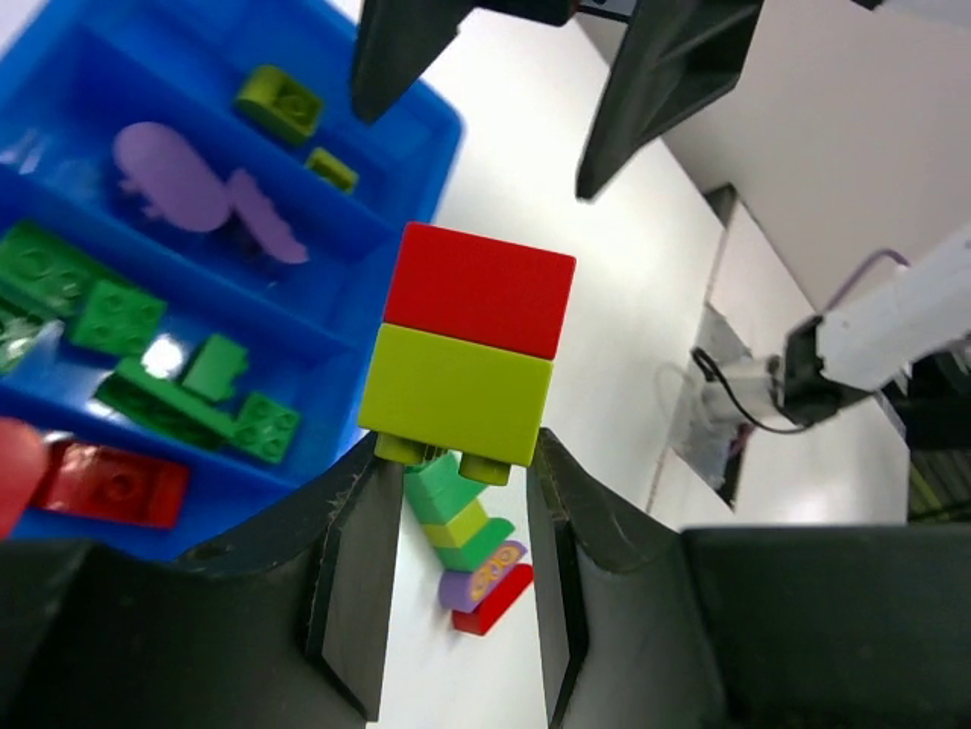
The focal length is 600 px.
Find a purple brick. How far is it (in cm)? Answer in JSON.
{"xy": [463, 591], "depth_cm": 39.1}
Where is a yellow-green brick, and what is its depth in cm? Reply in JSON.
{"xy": [440, 391], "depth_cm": 10.4}
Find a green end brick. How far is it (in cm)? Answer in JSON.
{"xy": [267, 424], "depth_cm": 33.0}
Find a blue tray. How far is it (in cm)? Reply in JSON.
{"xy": [96, 67], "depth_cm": 29.4}
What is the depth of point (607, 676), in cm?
6.1
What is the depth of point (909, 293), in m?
0.446
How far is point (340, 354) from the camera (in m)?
0.344
